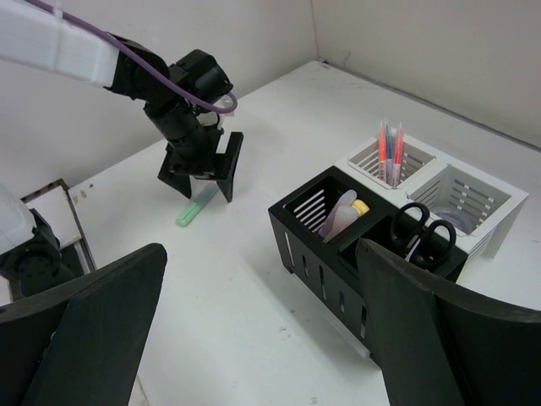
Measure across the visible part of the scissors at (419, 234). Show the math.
Real span ≈ 6.3 cm
Edge pixels: (393, 217), (449, 255)
Span in pixels = √((449 - 393)² + (255 - 217)²) = 68 px
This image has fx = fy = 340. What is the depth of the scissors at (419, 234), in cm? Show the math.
Depth = focal length × real span / span in pixels = 340 × 6.3 / 68 = 31.5 cm
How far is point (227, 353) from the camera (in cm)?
42.0
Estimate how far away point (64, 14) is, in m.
0.342
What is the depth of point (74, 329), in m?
0.082
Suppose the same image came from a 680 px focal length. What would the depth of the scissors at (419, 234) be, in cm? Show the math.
Depth = focal length × real span / span in pixels = 680 × 6.3 / 68 = 63.0 cm
